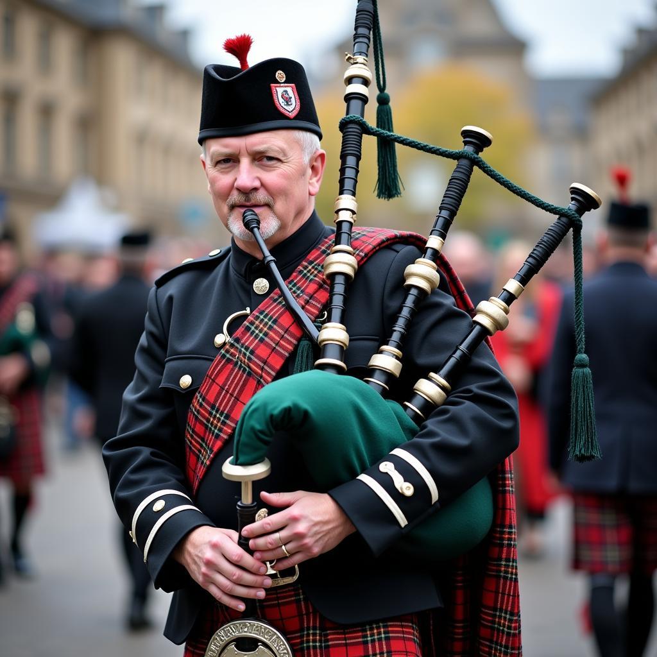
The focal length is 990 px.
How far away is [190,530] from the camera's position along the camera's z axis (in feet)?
7.21

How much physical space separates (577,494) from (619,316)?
32.3 inches

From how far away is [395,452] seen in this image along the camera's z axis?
6.96ft

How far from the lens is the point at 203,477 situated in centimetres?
232

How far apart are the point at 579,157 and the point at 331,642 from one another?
206 ft

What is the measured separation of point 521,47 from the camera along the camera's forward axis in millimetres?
54438

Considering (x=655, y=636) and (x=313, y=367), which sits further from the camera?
(x=655, y=636)

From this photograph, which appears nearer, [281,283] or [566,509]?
[281,283]

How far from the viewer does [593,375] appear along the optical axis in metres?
4.32

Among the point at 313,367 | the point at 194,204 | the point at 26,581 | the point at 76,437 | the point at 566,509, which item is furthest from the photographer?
the point at 194,204

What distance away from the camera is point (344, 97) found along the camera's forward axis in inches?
96.2

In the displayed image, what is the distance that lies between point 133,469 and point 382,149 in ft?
3.48

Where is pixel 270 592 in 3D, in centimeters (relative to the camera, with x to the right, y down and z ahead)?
(-13, 59, 221)

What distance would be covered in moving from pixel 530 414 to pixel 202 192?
41.9 m

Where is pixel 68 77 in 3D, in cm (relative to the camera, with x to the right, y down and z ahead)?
(-924, -892, 3525)

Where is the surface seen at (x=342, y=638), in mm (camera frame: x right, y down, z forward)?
(30, 682, 2176)

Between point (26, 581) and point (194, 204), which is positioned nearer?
point (26, 581)

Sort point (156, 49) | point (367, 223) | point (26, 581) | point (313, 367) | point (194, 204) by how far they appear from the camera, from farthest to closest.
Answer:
point (367, 223) → point (156, 49) → point (194, 204) → point (26, 581) → point (313, 367)

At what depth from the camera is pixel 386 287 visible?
2.34m

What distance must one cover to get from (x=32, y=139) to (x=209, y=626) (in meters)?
32.3

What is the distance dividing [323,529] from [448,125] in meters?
42.8

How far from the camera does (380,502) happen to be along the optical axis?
2.07 meters

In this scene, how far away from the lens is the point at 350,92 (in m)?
2.46
